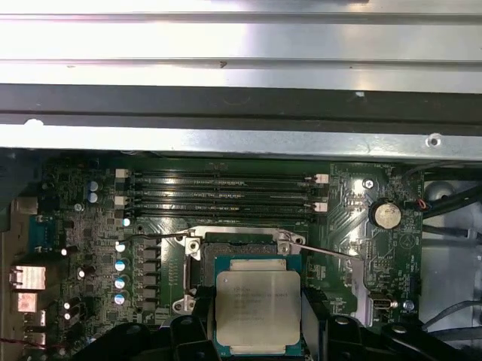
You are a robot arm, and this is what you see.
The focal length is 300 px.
A gripper starting at the camera moves straight at a fixed speed. Which of the coin battery at x=385, y=215 or the cpu takes less time to reach?

The cpu.

If a depth map placed the coin battery at x=385, y=215 at the distance where the cpu really is, would the mapped distance for the coin battery at x=385, y=215 be too low or too high?

Too low.

If the coin battery at x=385, y=215 drifted to the left in the image and the cpu didn't move, would the two get closer horizontally?

Yes.

Which side of centre, right or left, is the only one the coin battery at x=385, y=215 is absent from?

Left.

